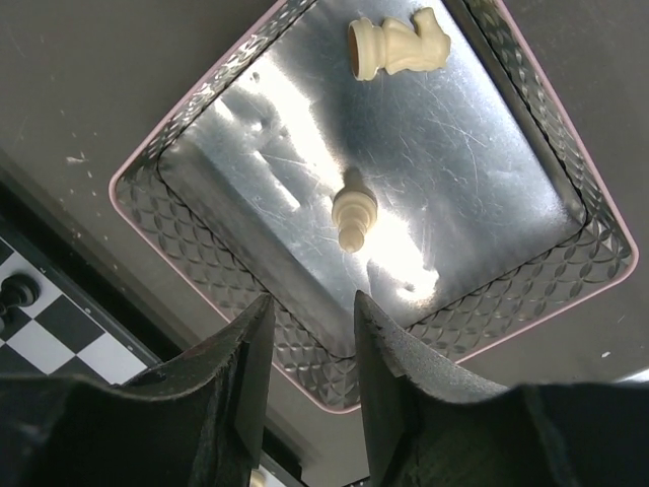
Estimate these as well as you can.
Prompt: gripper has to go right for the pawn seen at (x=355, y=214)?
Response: yes

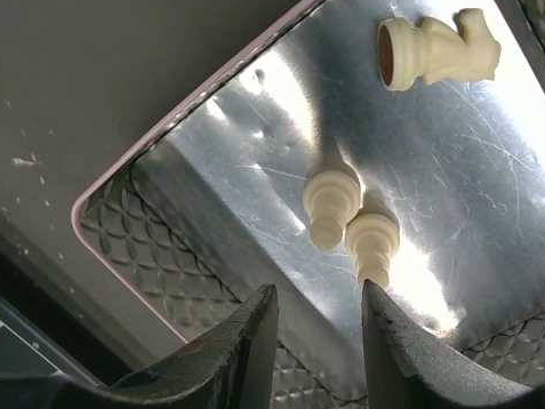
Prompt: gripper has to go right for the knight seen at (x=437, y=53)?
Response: yes

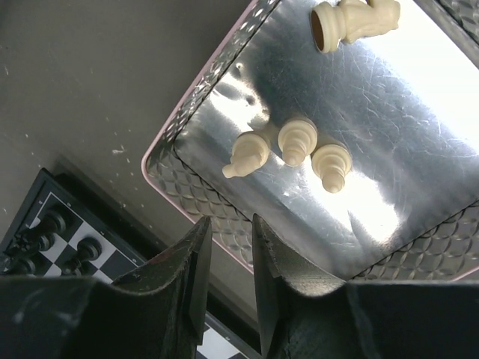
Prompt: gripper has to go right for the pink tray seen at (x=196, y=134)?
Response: no

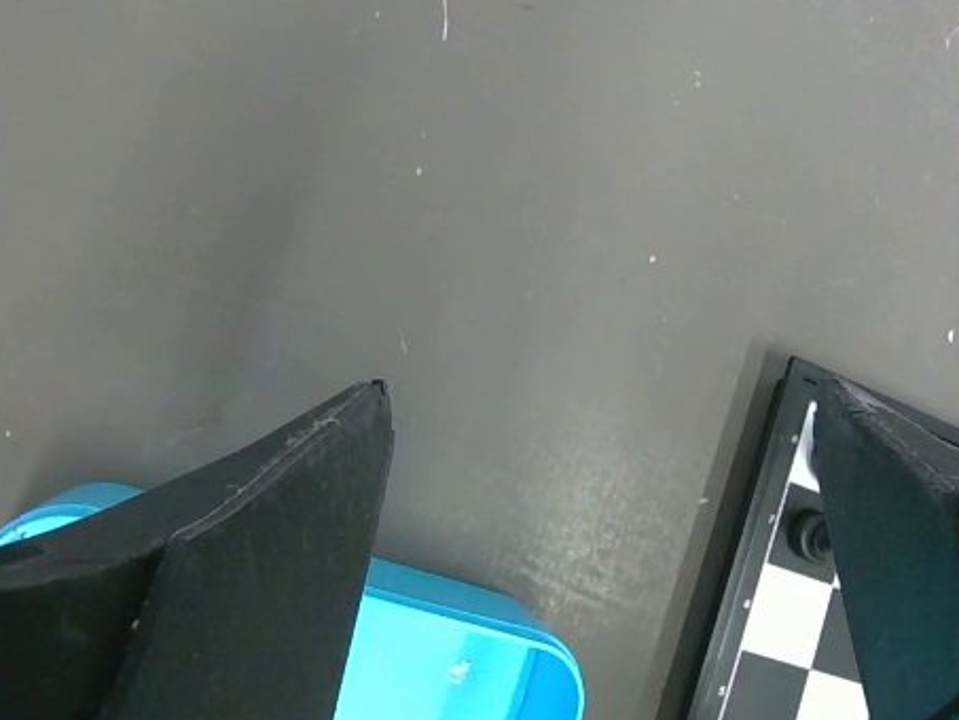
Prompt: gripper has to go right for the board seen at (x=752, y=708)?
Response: yes

